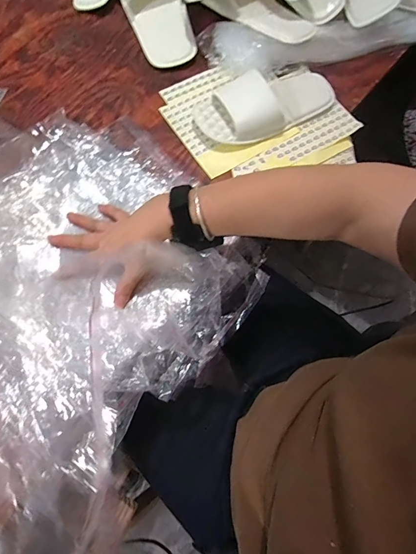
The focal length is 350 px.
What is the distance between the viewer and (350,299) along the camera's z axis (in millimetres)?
1133

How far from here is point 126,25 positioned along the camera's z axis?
2.042 feet

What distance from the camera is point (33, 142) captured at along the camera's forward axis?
0.50 metres

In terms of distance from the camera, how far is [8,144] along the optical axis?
1.585 feet

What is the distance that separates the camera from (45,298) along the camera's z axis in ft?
1.49

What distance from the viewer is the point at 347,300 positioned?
113.7 centimetres

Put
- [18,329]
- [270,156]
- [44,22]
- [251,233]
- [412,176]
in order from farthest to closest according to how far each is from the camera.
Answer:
[44,22] > [270,156] > [18,329] > [251,233] > [412,176]

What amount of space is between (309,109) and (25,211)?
45.6 centimetres

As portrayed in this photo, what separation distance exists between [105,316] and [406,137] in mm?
719

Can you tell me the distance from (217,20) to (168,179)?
0.35 metres

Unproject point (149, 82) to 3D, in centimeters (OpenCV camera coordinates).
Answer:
(-9.7, -32.4, 58.1)

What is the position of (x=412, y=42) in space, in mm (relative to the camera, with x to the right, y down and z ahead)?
(378, -432, 637)

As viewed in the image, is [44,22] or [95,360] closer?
[95,360]

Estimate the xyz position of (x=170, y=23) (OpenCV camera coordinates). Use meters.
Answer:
(-0.065, -0.443, 0.609)

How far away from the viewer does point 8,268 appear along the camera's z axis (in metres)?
0.45

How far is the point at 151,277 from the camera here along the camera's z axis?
0.46 meters

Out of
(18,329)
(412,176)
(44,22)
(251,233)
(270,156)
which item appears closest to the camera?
(412,176)

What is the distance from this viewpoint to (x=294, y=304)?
2.032ft

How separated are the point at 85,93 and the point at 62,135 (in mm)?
116

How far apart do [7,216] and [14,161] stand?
0.263 ft

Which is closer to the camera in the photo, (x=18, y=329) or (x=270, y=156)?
(x=18, y=329)

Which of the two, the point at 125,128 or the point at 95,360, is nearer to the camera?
the point at 95,360

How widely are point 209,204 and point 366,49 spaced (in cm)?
49.8
